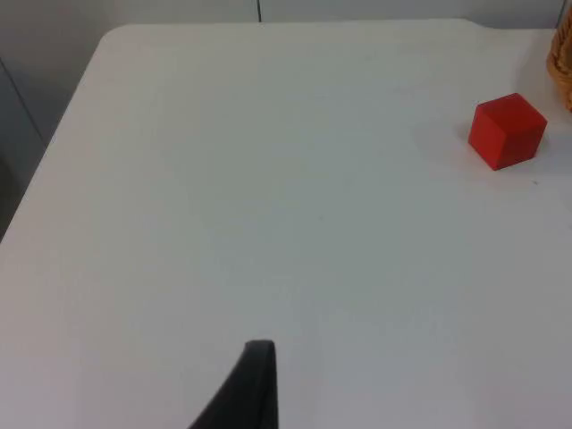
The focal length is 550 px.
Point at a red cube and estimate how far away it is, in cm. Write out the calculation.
Position in the image: (507, 131)
Endpoints: (469, 143), (544, 118)
Size in pixels = sqrt((544 - 469)**2 + (143 - 118)**2) = 79 px
Actual size ~ 7.4 cm
Depth = focal length * actual size / size in pixels = 550 * 7.4 / 79 = 51.5 cm
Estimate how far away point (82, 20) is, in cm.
76.1
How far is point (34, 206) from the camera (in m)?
0.537
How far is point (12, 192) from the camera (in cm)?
99.4
